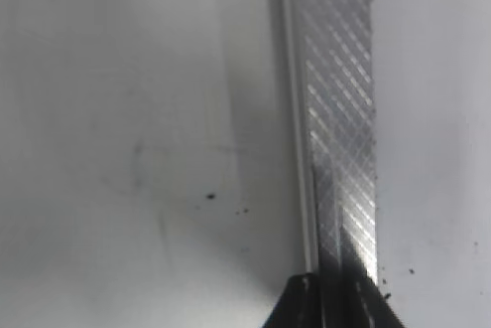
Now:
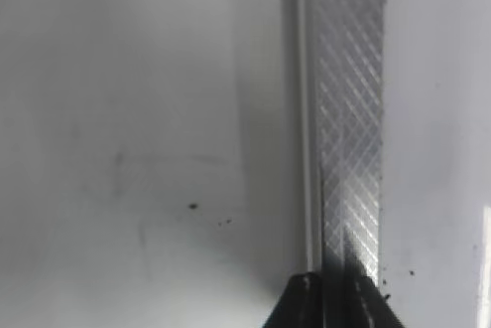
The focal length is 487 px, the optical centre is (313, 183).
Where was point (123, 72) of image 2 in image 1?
[118, 77]
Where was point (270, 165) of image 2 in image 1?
[267, 161]
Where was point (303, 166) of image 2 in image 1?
[299, 161]
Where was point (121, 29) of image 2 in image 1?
[114, 36]
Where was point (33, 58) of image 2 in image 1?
[31, 68]
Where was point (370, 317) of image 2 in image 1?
on the gripper
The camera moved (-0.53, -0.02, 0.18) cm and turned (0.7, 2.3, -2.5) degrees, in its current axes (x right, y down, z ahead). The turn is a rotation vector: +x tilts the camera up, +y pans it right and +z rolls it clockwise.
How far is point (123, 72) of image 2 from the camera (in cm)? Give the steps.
Match in image 1: (118, 77)
Lens distortion: small
With the camera's turn undone = (118, 77) rotated by (-0.7, -2.3, 2.5) degrees = (100, 73)
Parallax in x = 100 - 123 = -23 px
Pixels from centre = 100 - 313 = -213 px
Depth = (focal length * move right - pixels from centre * move ahead) / parallax = (487 * (-0.53) - (-213) * 0.18) / (-23) = (-258.11 - (-38.34)) / (-23) = -219.77 / (-23) = 9.6 cm
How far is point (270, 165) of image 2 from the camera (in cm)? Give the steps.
Match in image 1: (267, 161)
Lens distortion: small
With the camera's turn undone = (267, 161) rotated by (-0.7, -2.3, 2.5) degrees = (248, 164)
Parallax in x = 248 - 270 = -22 px
Pixels from centre = 248 - 313 = -65 px
Depth = (focal length * move right - pixels from centre * move ahead) / parallax = (487 * (-0.53) - (-65) * 0.18) / (-22) = (-258.11 - (-11.7)) / (-22) = -246.41 / (-22) = 11.2 cm
